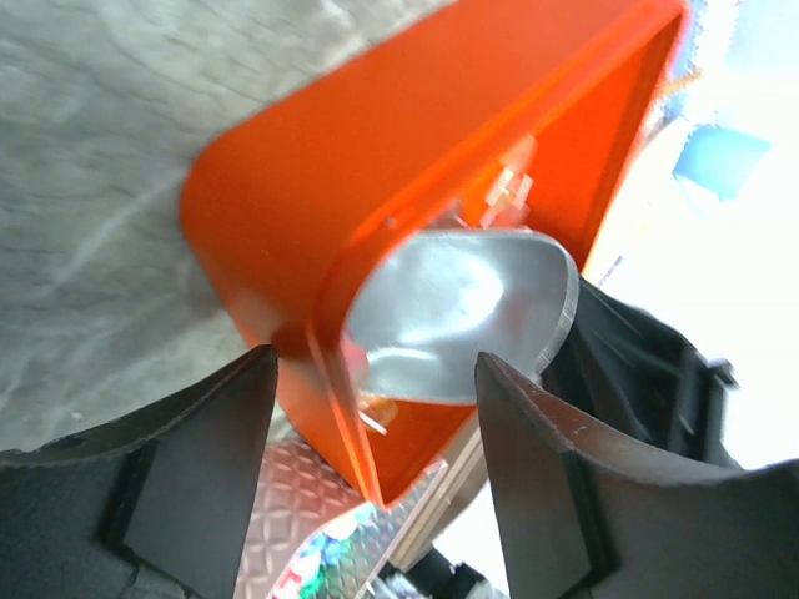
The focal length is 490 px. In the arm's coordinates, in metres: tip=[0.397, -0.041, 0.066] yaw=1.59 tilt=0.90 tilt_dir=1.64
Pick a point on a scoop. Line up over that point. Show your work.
Scoop: pixel (462, 300)
Spot straight below the gripper: (268, 285)
Gap right in the picture ~ 0.058 m
Gap up in the picture ~ -0.026 m
Picture right, in the arm's axes = (cos(yaw), sin(yaw)) = (cos(1.59), sin(1.59)) = (-0.019, 1.000)
Picture up, in the arm's axes = (-sin(yaw), cos(yaw)) = (-1.000, -0.019)
Move = gap right * picture right + gap up * picture up = 0.058 * (-0.019, 1.000) + (-0.026) * (-1.000, -0.019) = (0.025, 0.058) m
New position = tip + move = (0.397, -0.041) + (0.025, 0.058) = (0.422, 0.017) m
Length of the move = sqrt(0.025**2 + 0.058**2) = 0.063 m
Lined up already (within 0.02 m)? 0.063 >= 0.02, so no
